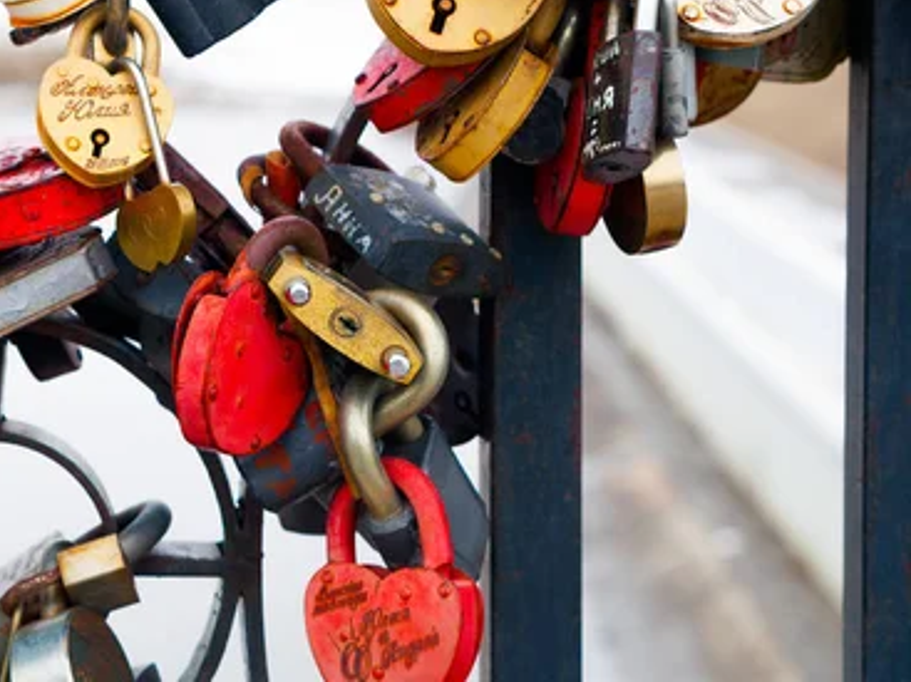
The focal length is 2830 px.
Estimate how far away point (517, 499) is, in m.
1.028
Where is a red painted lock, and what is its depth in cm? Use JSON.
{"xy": [564, 167], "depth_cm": 98.5}
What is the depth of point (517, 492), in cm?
102.8
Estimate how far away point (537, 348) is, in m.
1.026
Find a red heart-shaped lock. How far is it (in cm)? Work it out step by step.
Location: (234, 365)
Opposite edges: (234, 266), (242, 452)
Apparent span = sqrt((242 - 234)^2 + (452 - 266)^2) = 186 px
Real span: about 6.3 cm
Depth = focal length * real span / apparent span = 2830 * 6.3 / 186 = 95.9 cm
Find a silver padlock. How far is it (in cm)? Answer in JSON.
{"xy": [18, 288], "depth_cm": 99.3}
